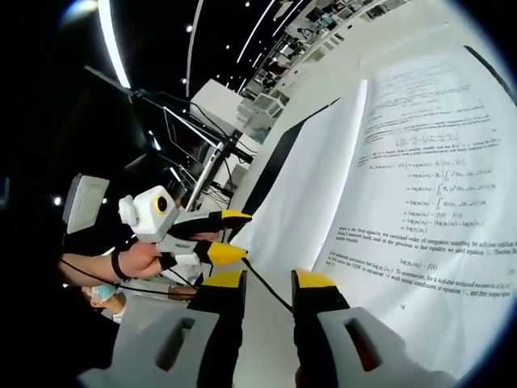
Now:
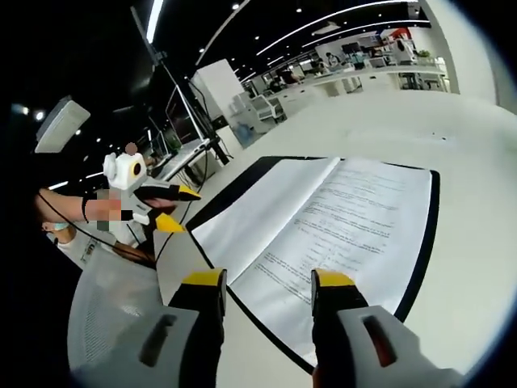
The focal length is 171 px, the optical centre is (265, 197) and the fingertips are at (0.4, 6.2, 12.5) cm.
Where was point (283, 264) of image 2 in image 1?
[376, 236]
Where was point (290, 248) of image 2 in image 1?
[374, 203]
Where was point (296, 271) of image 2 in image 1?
[403, 238]
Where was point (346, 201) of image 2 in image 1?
[410, 105]
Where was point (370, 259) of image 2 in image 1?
[497, 157]
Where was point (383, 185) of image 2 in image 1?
[434, 73]
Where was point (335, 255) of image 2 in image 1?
[451, 180]
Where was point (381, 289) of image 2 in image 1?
out of view
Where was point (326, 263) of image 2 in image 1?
[446, 199]
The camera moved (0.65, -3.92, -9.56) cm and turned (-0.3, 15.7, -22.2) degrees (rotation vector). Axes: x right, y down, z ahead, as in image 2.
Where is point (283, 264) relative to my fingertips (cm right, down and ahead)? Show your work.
In image 1: (376, 236)
Lens distortion: too large to triangulate
Depth by eye ≈ 19.7 cm
Right of the camera ≈ 2.3 cm
Down from the camera ≈ 8.2 cm
Offset = (right, down, depth) − fingertips = (2.3, 8.2, 19.7) − (0.4, 6.2, 12.5) = (1.9, 2.0, 7.2) cm
Would closing now pinch that exact spot? no
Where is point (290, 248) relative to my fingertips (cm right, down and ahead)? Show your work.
In image 1: (374, 203)
Lens distortion: too large to triangulate
Depth by eye ≈ 21.2 cm
Right of the camera ≈ 3.2 cm
Down from the camera ≈ 6.6 cm
Offset = (right, down, depth) − fingertips = (3.2, 6.6, 21.2) − (0.4, 6.2, 12.5) = (2.8, 0.4, 8.7) cm
Would closing now pinch that exact spot? no
